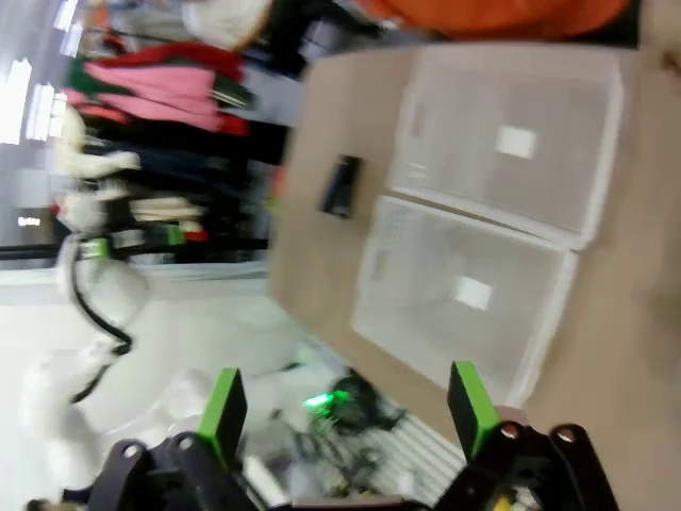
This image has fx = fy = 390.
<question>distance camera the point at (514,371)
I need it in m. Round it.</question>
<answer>0.46m.</answer>
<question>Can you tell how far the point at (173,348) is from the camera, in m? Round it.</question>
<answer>1.79m.</answer>
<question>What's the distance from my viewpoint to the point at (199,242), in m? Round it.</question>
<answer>1.92m.</answer>
